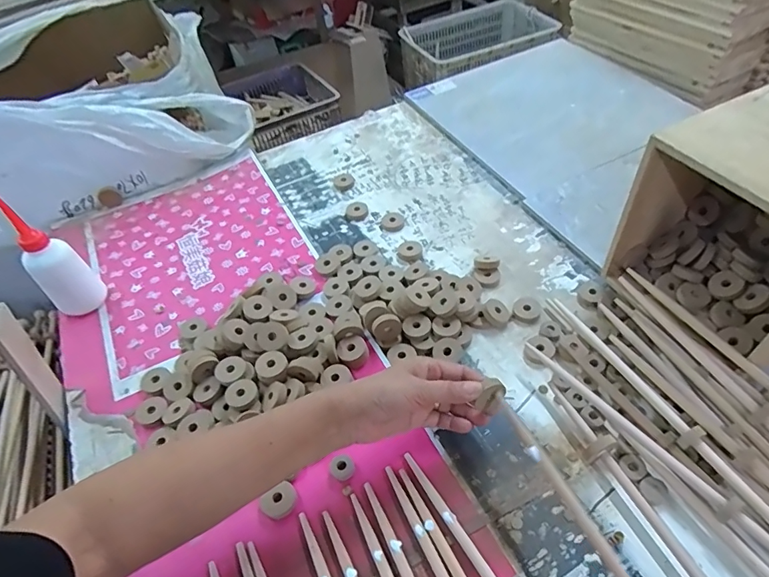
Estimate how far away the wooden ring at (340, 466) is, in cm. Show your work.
Edge pixels: (342, 454), (342, 482)
True span ≈ 2.9 cm
Apparent span = 482 − 454 = 28 px
Focal length ≈ 460 px
Depth = focal length × true span / apparent span = 460 × 2.9 / 28 = 47.6 cm
